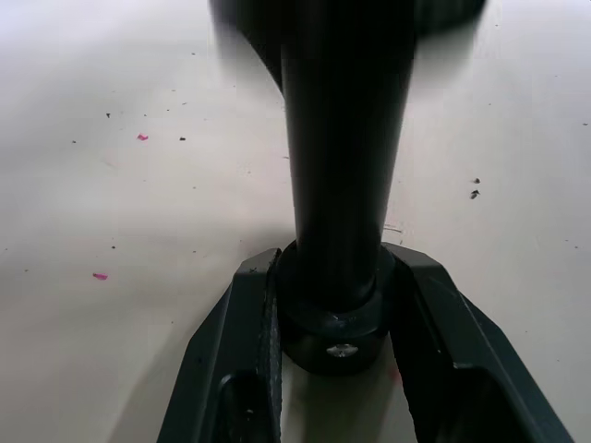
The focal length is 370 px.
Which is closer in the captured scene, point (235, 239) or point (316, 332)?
point (316, 332)

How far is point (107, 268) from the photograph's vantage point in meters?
0.104

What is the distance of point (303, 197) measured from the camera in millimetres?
62

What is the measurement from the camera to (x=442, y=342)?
0.061m

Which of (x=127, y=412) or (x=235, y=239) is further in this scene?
(x=235, y=239)

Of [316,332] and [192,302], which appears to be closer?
[316,332]

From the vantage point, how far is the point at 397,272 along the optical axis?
7.9 cm

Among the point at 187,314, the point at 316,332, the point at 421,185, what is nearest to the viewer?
the point at 316,332

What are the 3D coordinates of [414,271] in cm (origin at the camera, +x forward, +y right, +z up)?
(7.3, 2.4, -1.1)

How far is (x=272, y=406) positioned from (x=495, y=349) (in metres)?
0.039

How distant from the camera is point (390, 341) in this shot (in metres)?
0.087

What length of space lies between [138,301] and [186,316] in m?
0.015

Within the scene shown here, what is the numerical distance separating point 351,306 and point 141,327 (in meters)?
0.056

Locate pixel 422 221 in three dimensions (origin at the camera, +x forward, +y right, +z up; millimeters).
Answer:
(115, 40, 0)

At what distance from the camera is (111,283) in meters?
0.101

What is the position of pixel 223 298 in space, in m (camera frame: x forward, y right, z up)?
(0.071, -0.014, -0.015)

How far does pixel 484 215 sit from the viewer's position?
116 mm

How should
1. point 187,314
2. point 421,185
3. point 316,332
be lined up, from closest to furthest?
point 316,332 < point 187,314 < point 421,185

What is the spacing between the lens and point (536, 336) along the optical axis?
0.088m

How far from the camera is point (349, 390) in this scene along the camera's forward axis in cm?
8.3

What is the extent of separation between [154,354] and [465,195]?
10.7cm

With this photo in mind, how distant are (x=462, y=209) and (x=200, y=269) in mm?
84
